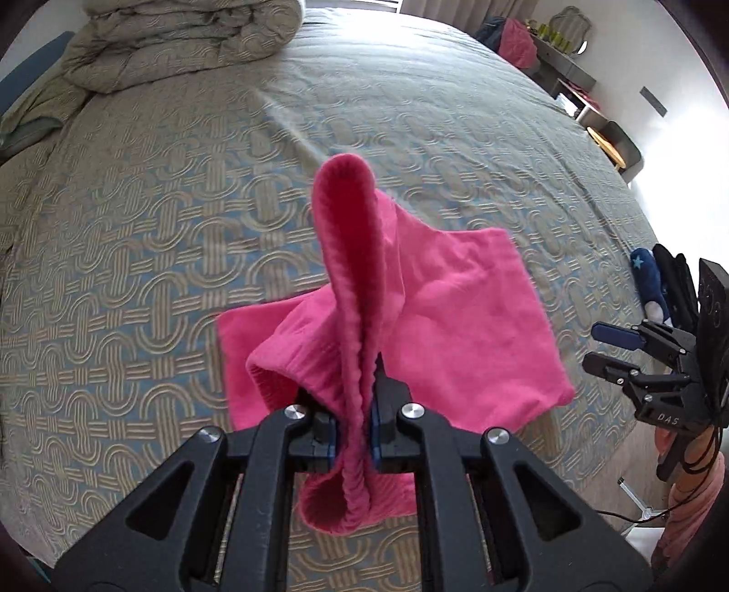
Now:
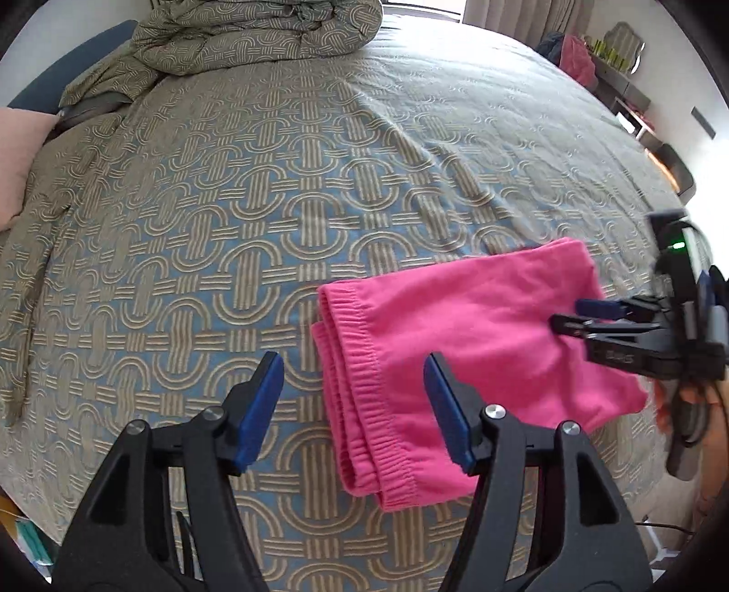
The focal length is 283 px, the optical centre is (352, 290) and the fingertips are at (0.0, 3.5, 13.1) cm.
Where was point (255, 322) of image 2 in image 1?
[171, 350]
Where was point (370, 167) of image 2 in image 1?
[270, 184]
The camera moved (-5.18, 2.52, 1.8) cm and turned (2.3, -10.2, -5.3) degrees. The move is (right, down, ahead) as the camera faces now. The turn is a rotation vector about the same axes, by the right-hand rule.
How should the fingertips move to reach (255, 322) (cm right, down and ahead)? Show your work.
Same point in image 1: (171, 350)
Lens distortion: too large to triangulate
Estimated depth ≈ 22.9 cm
Right of the camera ≈ -8.2 cm
Down from the camera ≈ 2.7 cm
From the fingertips = (right, down, depth) - fingertips = (-8.2, 2.7, 22.9) - (0.0, 3.5, 13.1) = (-8.2, -0.8, 9.8) cm
Would the fingertips close on that exact spot? no
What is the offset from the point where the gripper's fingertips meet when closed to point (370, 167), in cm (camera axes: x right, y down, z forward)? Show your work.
Same point in image 1: (270, 184)
Lens distortion: too large to triangulate
Estimated depth ≈ 31.4 cm
Right of the camera ≈ 2.1 cm
Down from the camera ≈ -14.6 cm
From the fingertips = (right, down, depth) - fingertips = (2.1, -14.6, 31.4) - (0.0, 3.5, 13.1) = (2.1, -18.1, 18.3) cm
Would the fingertips close on that exact spot? no
